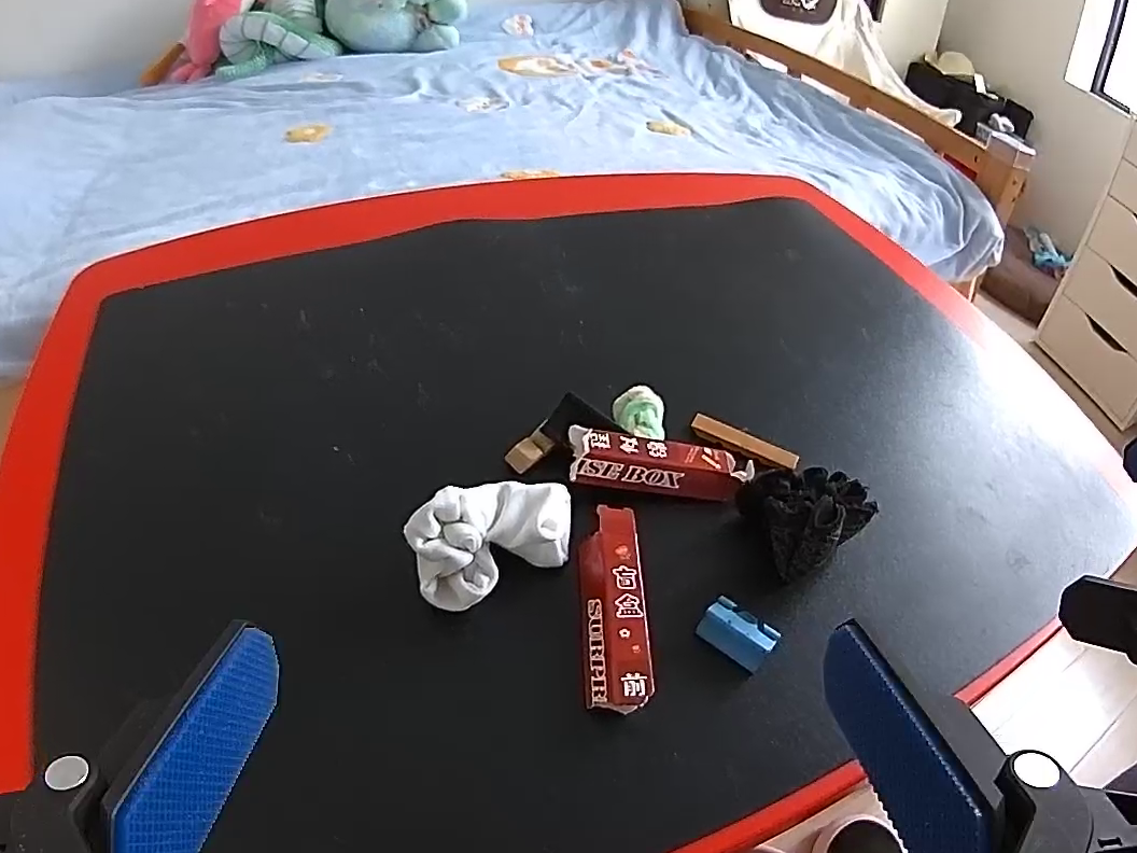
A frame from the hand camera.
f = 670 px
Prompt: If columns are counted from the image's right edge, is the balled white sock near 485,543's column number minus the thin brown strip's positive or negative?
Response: positive

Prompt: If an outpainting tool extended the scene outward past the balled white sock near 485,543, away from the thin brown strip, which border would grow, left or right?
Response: left

